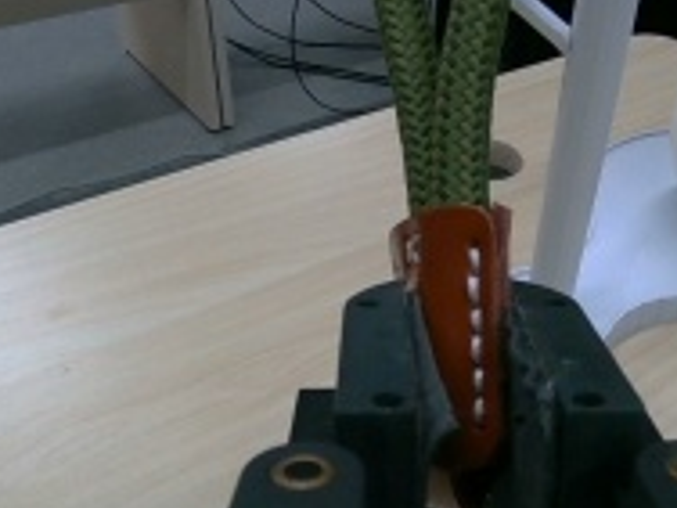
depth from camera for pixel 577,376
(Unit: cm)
7.9 centimetres

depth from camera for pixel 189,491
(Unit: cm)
28.5 centimetres

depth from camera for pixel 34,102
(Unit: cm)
188.8 centimetres

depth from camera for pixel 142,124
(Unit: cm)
181.1 centimetres

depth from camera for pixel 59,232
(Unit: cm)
41.2 centimetres

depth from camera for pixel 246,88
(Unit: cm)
190.8 centimetres

